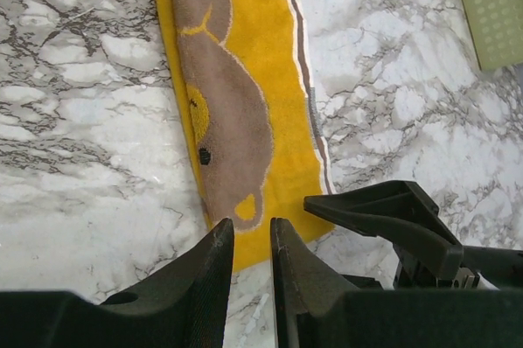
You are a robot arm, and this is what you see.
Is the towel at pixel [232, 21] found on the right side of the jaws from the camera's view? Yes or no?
No.
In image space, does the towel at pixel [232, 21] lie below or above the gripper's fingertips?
Above.
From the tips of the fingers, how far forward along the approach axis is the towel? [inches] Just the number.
7.9
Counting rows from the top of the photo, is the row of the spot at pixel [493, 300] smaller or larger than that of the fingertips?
Larger.
